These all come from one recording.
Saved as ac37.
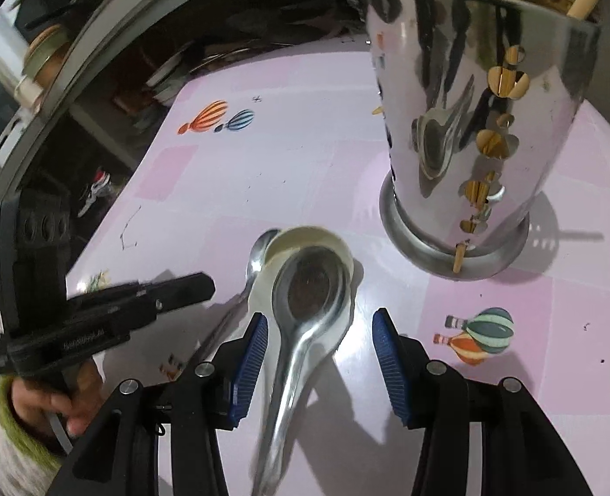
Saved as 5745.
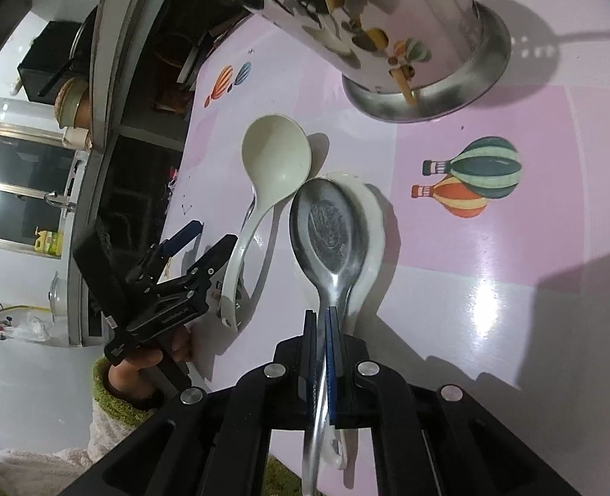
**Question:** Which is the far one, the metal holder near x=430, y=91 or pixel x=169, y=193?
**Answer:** pixel x=169, y=193

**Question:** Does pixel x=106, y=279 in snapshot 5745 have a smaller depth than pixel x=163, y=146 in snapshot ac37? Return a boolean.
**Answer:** true

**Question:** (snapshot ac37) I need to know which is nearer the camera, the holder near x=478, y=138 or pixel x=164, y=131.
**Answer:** the holder near x=478, y=138

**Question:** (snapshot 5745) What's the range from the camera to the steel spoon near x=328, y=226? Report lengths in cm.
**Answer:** 13.3 cm

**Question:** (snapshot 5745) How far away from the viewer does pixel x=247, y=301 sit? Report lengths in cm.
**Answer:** 21.4 cm

